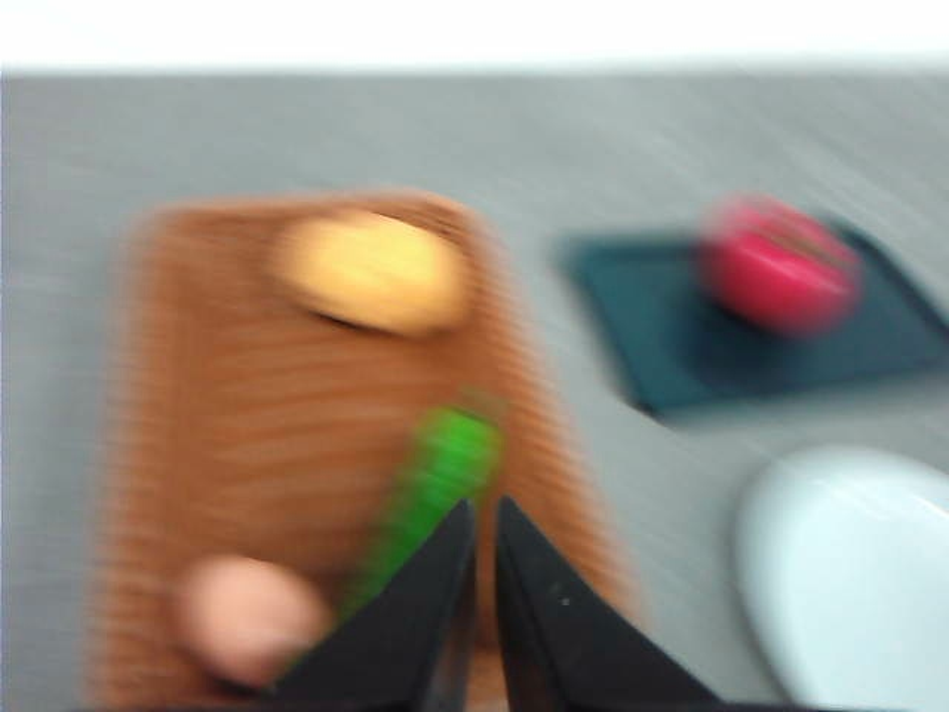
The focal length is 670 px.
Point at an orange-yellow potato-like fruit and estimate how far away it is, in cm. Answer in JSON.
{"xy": [374, 270], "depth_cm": 37.0}
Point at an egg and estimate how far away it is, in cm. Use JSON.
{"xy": [248, 614], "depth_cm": 26.3}
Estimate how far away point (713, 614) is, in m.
0.33
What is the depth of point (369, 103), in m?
0.63
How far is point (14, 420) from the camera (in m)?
0.36
